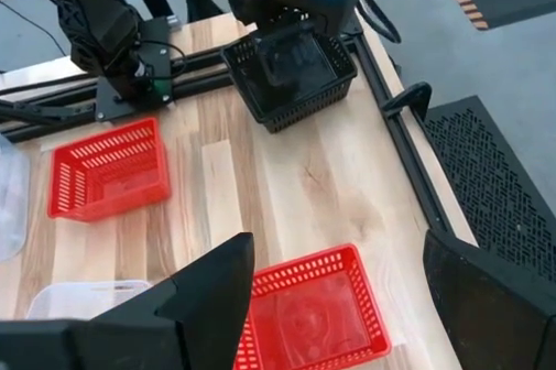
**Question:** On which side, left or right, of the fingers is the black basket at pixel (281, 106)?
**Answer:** Left

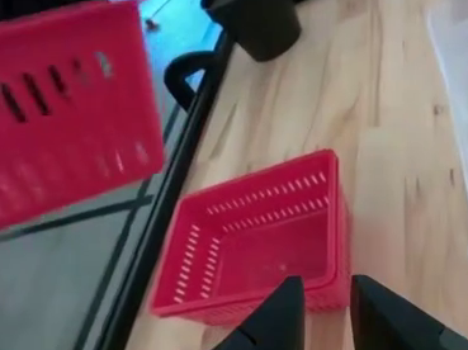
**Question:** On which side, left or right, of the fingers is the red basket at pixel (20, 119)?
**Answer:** Left

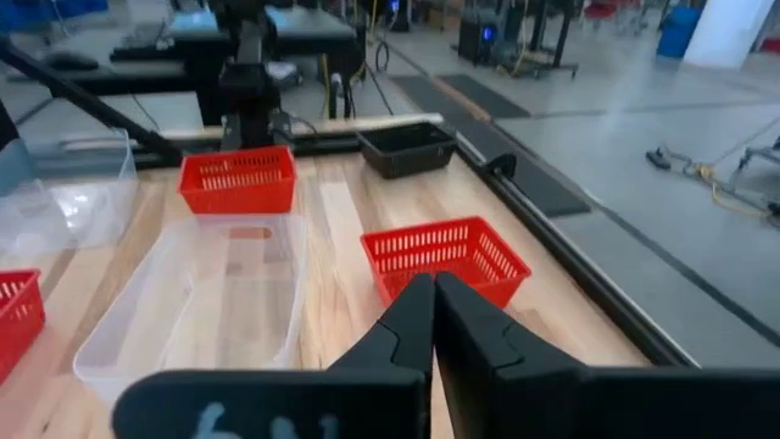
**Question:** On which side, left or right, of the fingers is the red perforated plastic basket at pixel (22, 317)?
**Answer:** Left

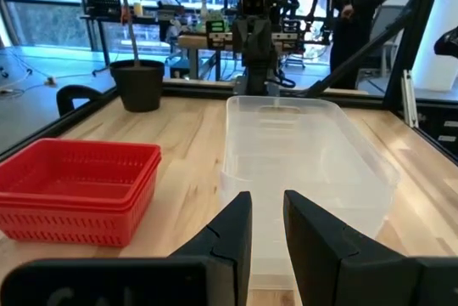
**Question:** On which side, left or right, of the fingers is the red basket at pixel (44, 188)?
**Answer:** Left

